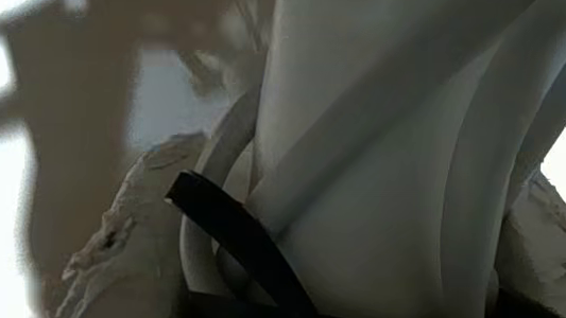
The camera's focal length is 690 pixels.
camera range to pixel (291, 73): 3.6 inches
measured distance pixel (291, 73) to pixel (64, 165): 5.0 inches
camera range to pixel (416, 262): 3.5 inches
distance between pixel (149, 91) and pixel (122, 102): 0.3 inches
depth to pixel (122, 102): 7.7 inches
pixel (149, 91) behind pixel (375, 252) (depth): 4.3 inches
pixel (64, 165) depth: 7.9 inches
